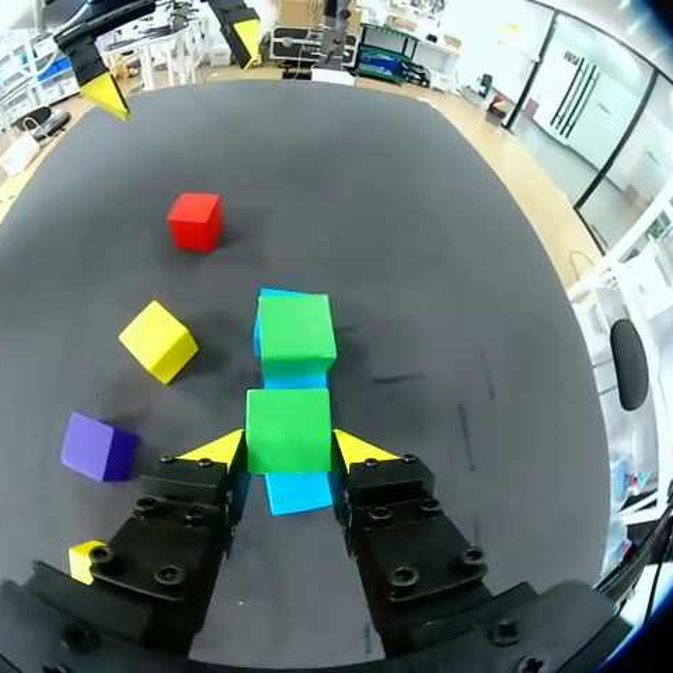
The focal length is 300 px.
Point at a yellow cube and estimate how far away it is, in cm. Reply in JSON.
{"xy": [157, 340], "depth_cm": 14.1}
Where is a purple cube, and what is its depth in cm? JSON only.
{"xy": [98, 449], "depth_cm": 11.2}
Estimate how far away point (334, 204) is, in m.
0.24
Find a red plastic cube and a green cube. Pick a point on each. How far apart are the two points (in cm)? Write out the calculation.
Red plastic cube: at (195, 218), depth ≈ 18.2 cm
Green cube: at (288, 421), depth ≈ 9.2 cm
Gap across the image ≈ 12.3 cm
Depth gap = 18.2 − 9.2 = 9.0 cm
Total distance = √(gap across the image² + depth gap²) = √(12.3² + 9.0²) = 15.2 cm
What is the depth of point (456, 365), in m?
0.18
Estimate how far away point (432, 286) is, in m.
0.21
